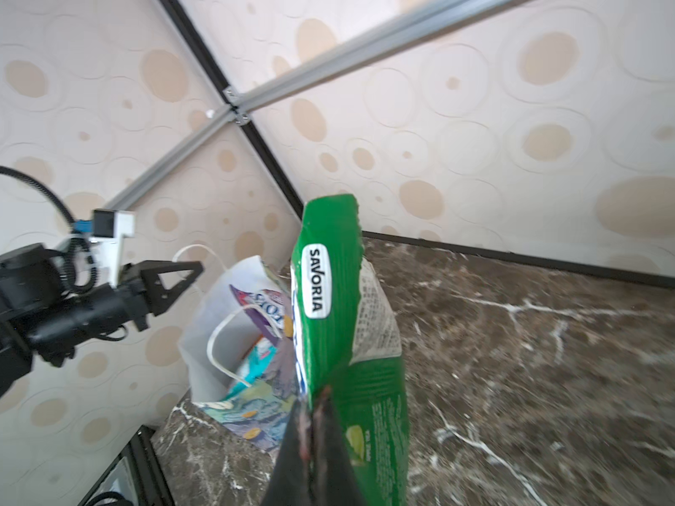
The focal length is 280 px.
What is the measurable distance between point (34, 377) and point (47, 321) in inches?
16.03

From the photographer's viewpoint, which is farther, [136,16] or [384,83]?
[136,16]

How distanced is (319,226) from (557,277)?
1.866 feet

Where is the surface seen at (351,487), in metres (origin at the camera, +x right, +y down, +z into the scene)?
(0.003, 0.048, 0.063)

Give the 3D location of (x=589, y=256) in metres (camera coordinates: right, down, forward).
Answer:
(0.433, 0.005, 0.531)

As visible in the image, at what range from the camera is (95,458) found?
636 millimetres

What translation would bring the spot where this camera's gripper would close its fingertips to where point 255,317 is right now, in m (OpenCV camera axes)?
(-0.113, 0.037, 0.307)

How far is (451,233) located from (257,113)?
1.881 feet

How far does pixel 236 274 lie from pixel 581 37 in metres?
0.533

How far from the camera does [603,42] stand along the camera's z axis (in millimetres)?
340

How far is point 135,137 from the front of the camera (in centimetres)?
60.4

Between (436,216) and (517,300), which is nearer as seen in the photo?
(517,300)

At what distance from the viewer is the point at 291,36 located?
0.528 metres

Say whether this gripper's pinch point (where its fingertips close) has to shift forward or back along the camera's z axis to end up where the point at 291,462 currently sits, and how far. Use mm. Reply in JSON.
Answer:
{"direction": "back", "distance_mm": 28}

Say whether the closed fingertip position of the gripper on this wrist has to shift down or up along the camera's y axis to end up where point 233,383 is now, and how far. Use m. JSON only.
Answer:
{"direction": "down", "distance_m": 0.130}

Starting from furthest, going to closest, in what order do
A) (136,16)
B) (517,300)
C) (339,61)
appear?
(136,16), (517,300), (339,61)

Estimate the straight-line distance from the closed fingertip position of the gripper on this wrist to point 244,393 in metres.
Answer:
0.273

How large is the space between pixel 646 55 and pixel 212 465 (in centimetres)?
86.7

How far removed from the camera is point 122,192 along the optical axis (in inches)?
23.08

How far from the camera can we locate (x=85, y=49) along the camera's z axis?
51.9 cm

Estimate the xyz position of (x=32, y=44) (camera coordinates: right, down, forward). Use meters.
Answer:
(-0.561, -0.358, 0.467)

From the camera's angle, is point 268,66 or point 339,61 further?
point 268,66

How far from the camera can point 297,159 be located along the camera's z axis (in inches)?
31.51

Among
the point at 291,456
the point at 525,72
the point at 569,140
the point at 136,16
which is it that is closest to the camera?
the point at 291,456

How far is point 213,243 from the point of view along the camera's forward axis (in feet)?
2.548

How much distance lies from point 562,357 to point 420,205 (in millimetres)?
361

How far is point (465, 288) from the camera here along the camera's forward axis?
0.584m
